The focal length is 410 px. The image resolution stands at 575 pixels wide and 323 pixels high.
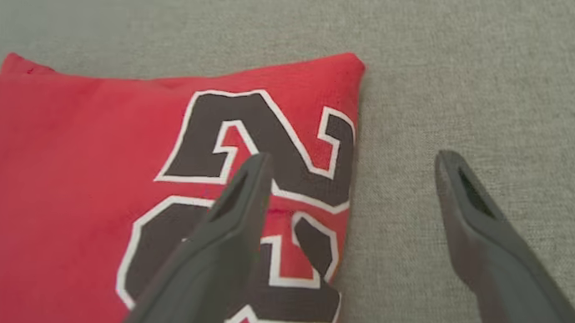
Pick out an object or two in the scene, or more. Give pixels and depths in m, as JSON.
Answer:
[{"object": "garment", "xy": [42, 224], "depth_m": 0.188}]

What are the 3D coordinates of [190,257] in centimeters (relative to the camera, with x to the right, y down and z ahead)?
(-1.8, 1.8, 8.4)

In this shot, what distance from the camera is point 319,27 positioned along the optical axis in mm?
226

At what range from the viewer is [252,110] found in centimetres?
17.1

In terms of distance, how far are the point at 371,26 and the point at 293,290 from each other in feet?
0.47

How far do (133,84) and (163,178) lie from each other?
0.207 ft

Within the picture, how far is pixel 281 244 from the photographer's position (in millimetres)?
141

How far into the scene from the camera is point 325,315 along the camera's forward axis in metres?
0.14

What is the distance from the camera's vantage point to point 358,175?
0.17 metres

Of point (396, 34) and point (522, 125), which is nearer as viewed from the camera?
point (522, 125)

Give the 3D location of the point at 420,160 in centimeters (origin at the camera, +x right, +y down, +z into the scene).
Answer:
(5.6, 0.0, 16.8)

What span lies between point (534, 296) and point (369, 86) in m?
0.15

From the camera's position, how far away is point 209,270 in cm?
8.1

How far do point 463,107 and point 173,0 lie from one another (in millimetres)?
205

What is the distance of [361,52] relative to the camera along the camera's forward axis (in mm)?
207

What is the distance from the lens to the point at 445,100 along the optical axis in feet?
0.58

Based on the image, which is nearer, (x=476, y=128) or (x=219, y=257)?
(x=219, y=257)

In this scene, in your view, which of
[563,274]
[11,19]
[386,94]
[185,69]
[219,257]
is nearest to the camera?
[219,257]
